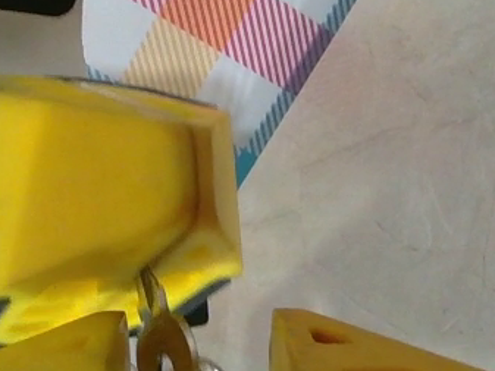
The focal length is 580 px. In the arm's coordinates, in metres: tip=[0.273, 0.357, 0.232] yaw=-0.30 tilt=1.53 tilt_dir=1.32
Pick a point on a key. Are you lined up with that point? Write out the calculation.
Key: pixel (156, 355)
Spot straight below the gripper: (197, 340)
Gap right in the image ≈ -0.003 m
Gap up in the image ≈ -0.004 m
Image right, in the arm's axes = (cos(yaw), sin(yaw)) = (cos(-0.30), sin(-0.30)) = (0.955, -0.296)
Image up, in the arm's axes = (-sin(yaw), cos(yaw)) = (0.296, 0.955)
Move = gap right × image right + gap up × image up = -0.003 × (0.955, -0.296) + (-0.004) × (0.296, 0.955) = (-0.004, -0.003) m
New position = tip + move = (0.273, 0.357) + (-0.004, -0.003) = (0.269, 0.354) m
Length of the move = √((-0.004)² + (-0.003)²) = 0.005 m
Lined up (within 0.02 m)? 0.005 < 0.02, so yes
